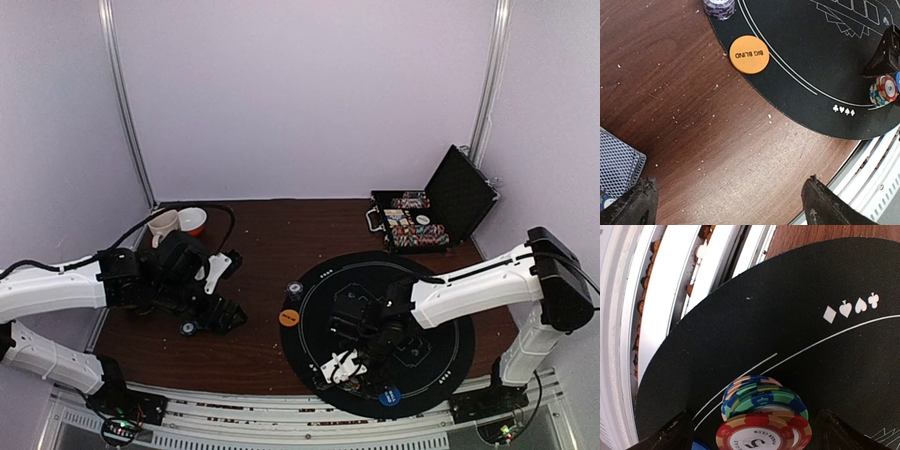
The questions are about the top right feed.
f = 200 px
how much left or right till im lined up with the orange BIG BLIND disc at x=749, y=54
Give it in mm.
From here, 22 mm right.
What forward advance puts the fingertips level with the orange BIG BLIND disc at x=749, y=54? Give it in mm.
Roughly 168 mm ahead of the tips.
